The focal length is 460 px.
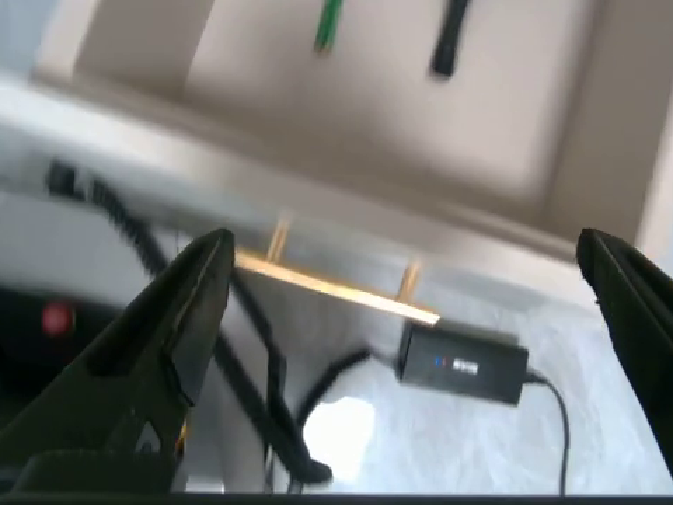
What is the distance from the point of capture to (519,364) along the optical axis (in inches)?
31.32

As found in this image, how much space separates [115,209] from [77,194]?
0.08 metres

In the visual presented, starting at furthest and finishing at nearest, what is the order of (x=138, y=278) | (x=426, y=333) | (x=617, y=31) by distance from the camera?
(x=426, y=333) > (x=138, y=278) > (x=617, y=31)

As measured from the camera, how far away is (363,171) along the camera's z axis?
40.0 cm

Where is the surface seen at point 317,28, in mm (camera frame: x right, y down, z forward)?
(-17, -201, 410)

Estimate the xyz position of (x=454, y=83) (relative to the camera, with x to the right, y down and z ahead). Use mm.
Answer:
(108, -155, 409)

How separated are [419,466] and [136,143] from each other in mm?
813

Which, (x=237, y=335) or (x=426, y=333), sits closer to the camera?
(x=237, y=335)

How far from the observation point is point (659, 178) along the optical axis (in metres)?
0.27

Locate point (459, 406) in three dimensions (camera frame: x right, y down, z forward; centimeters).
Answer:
(23.0, 29.0, 83.9)

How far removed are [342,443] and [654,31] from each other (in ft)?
2.56

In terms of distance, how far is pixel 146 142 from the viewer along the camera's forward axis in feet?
0.80

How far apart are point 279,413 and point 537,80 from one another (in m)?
0.47

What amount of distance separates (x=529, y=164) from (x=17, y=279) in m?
0.57

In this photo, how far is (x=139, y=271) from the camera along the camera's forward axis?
0.54 meters

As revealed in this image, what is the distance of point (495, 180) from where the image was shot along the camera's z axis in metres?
0.41

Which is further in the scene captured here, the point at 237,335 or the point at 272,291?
the point at 272,291

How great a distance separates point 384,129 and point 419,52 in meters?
0.08

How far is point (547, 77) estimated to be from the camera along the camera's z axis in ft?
1.35

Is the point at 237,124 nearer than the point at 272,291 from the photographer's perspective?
Yes

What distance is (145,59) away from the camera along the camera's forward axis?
32.0 cm

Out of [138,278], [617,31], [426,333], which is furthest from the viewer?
[426,333]

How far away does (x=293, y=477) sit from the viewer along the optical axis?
0.55 metres
